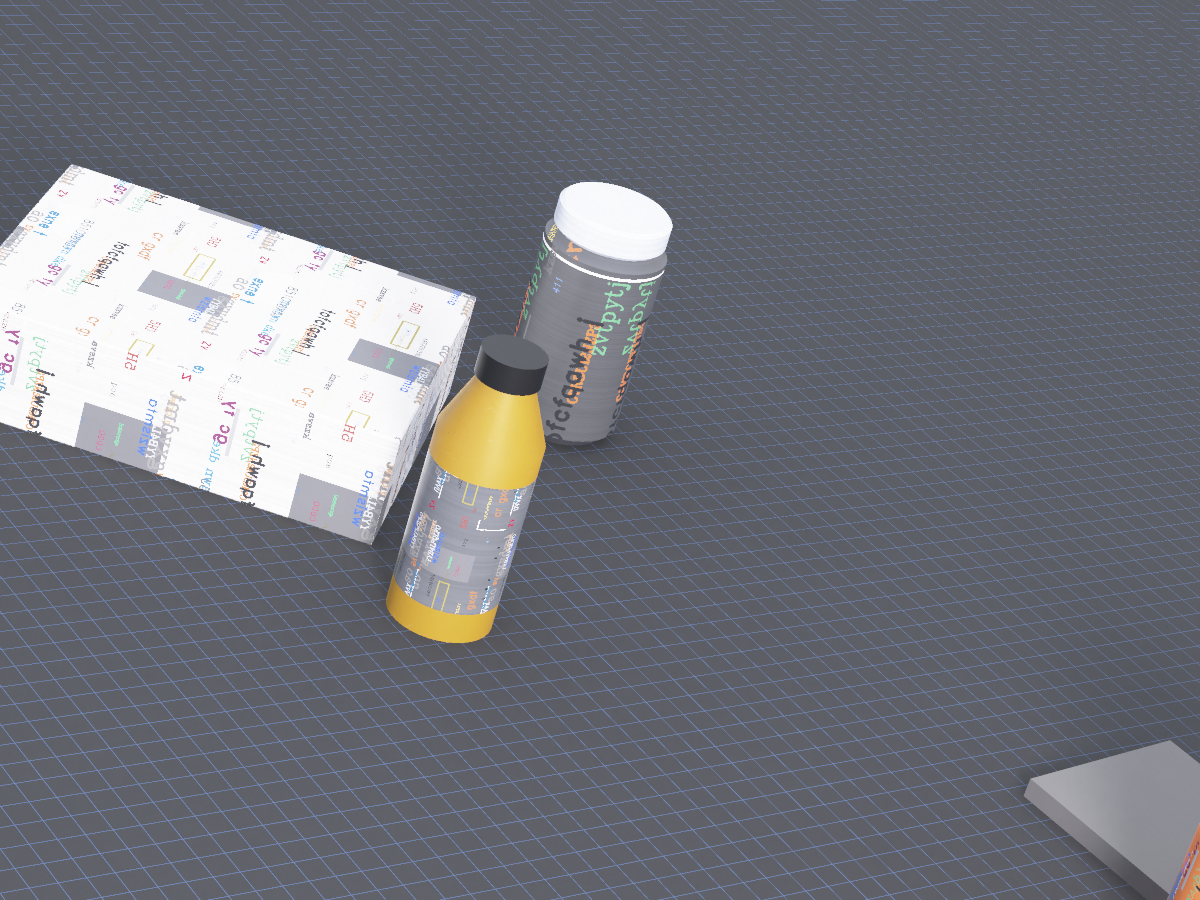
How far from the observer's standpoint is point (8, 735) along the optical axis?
1.397 metres

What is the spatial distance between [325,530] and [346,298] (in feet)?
0.449

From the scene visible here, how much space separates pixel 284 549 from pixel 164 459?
73 millimetres

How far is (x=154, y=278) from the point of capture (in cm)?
165.0

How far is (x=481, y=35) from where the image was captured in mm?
2180

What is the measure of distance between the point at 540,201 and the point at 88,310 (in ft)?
1.436

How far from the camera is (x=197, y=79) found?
2004 millimetres

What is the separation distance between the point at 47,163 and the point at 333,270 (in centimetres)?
23.0

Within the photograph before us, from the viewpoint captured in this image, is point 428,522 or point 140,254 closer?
point 428,522

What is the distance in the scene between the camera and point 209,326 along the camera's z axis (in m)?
1.623

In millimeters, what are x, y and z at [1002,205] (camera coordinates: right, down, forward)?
(249, -151, 2168)

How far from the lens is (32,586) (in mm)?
1497

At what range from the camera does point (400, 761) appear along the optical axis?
145.6 cm

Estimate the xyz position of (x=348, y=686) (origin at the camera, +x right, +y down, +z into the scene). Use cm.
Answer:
(-10.7, 10.1, 149.5)

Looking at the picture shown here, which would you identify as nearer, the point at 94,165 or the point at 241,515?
the point at 241,515

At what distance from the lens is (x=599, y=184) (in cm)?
172.2

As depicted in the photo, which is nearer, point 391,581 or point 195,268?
point 391,581

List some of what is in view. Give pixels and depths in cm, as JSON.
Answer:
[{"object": "box", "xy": [222, 352], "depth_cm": 160.4}]
